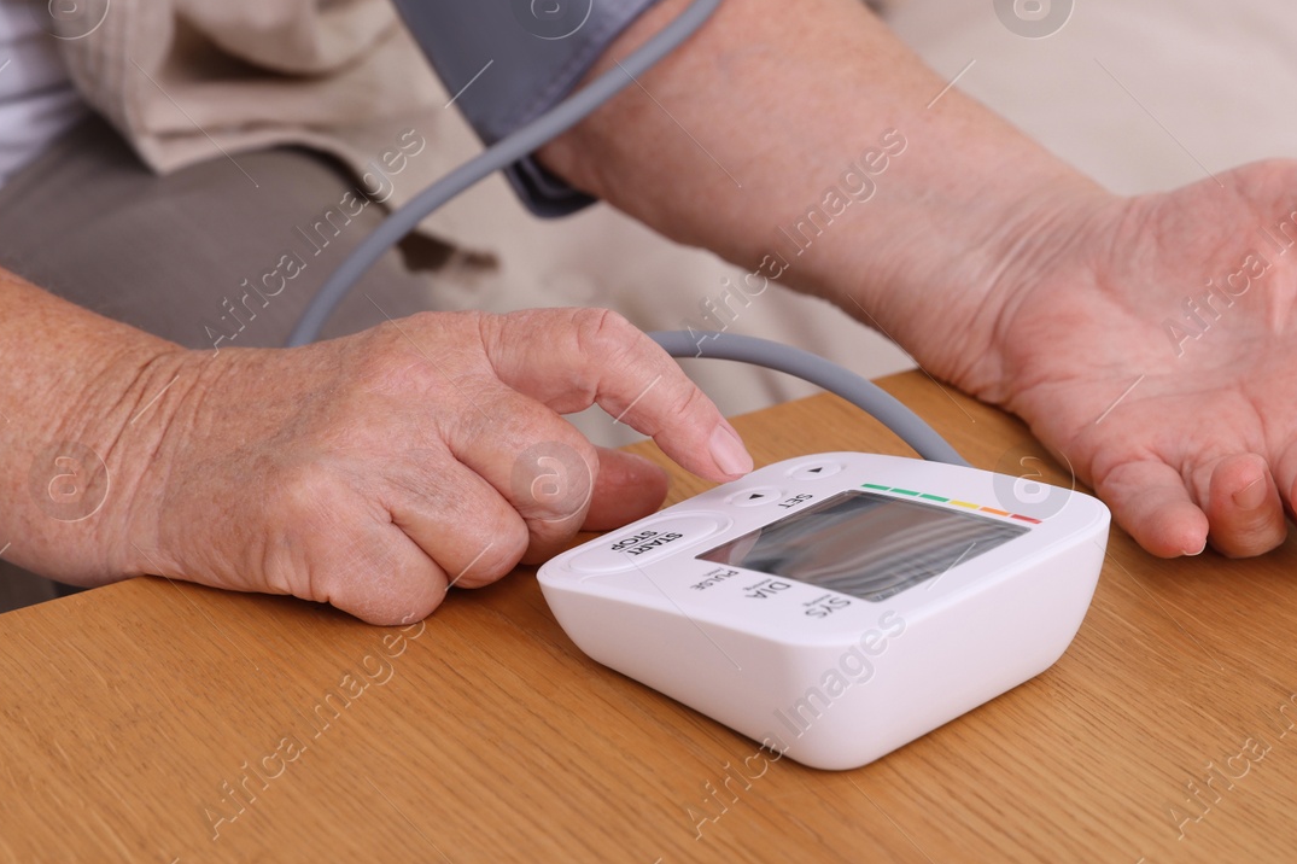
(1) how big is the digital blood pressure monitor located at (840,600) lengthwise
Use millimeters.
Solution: Probably 117 millimeters.
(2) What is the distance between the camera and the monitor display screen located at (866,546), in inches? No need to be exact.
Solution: The depth is 19 inches.
